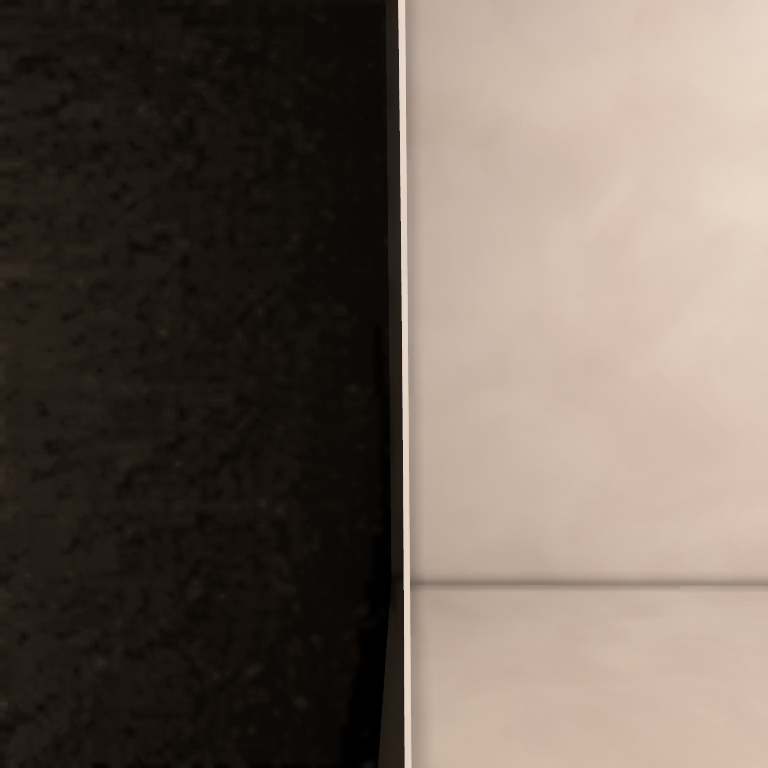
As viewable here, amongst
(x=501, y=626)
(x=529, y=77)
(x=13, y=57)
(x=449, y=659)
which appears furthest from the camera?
(x=529, y=77)

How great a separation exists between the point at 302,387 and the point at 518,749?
94.3 cm

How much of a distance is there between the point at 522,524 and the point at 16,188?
68.02 inches

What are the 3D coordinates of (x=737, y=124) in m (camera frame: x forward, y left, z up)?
(1.641, -0.878, 0.644)

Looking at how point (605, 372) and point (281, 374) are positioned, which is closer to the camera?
point (281, 374)

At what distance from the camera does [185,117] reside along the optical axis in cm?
15.0

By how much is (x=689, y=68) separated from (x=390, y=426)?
1.17 m

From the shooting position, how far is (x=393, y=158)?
5.660 feet

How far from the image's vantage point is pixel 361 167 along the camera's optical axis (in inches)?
28.95

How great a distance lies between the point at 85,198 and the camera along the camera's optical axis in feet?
0.34

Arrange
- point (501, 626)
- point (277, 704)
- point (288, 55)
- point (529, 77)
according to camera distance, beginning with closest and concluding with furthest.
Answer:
point (277, 704)
point (288, 55)
point (501, 626)
point (529, 77)

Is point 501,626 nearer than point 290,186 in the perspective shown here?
No

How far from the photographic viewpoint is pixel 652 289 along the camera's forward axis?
5.484 ft

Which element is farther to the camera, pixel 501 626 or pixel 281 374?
pixel 501 626

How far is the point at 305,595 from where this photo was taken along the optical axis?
1.040ft

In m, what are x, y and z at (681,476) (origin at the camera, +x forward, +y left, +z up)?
(1.696, -0.763, -0.237)

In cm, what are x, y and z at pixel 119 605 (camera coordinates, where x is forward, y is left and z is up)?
(11.4, 4.6, -3.8)

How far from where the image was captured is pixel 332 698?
42.2 cm

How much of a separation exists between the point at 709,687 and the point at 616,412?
2.247 ft

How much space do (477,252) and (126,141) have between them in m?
1.62

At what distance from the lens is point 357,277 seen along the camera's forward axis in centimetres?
66.3

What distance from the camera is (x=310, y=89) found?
348 millimetres

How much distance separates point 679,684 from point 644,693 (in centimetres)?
8.2
